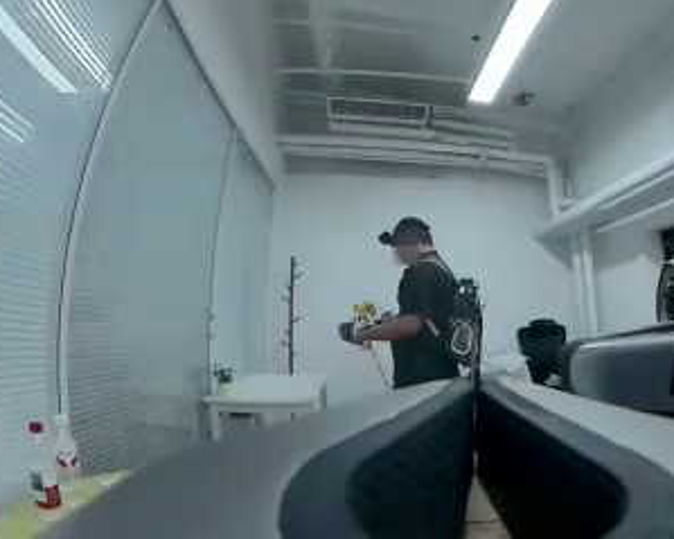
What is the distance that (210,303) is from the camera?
2.212 meters

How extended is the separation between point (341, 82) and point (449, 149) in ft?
4.357

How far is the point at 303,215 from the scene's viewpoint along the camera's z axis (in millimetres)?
3683

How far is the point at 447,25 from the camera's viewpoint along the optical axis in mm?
2297

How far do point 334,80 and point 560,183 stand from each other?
2.687 meters

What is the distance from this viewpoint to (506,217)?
350.0 centimetres

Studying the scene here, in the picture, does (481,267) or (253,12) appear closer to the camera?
(253,12)

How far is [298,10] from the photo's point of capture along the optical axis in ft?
8.210

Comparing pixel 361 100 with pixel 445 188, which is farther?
pixel 445 188

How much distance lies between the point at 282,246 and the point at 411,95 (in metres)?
2.081

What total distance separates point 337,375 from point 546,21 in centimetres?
374.8

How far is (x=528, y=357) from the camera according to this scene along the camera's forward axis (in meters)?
3.150

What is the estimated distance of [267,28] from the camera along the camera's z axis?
245.7 centimetres

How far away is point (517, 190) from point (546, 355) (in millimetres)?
1955

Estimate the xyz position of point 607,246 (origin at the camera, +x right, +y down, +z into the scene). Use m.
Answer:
(2.715, -0.150, 2.719)

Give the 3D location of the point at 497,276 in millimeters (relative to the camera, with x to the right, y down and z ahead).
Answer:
(1711, 114, 3436)

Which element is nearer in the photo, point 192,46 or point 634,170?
point 192,46

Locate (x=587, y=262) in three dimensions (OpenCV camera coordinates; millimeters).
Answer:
(2539, 9, 2869)

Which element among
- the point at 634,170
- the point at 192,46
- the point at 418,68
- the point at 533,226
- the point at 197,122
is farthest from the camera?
the point at 533,226

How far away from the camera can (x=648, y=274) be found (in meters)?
2.190

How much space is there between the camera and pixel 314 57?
9.802 ft

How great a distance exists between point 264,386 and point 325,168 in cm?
234.6

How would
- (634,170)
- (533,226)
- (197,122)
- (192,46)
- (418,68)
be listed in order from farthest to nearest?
(533,226) → (418,68) → (634,170) → (197,122) → (192,46)
